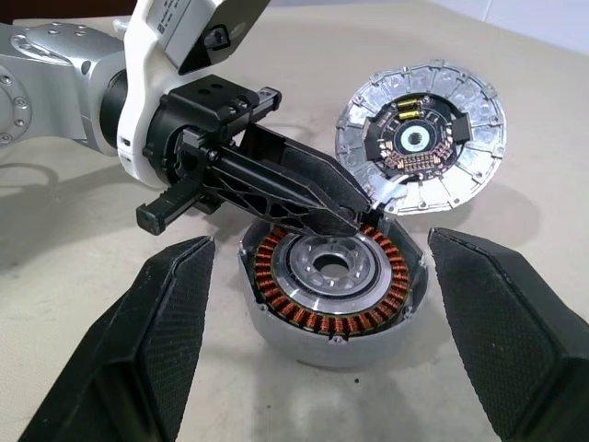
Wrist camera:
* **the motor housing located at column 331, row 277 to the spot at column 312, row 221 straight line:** 3.3 cm
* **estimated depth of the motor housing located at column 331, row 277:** 17.7 cm
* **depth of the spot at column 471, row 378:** 8.2 cm
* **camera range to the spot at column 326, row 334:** 15.3 cm
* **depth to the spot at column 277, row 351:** 16.9 cm
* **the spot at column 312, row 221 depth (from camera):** 16.1 cm
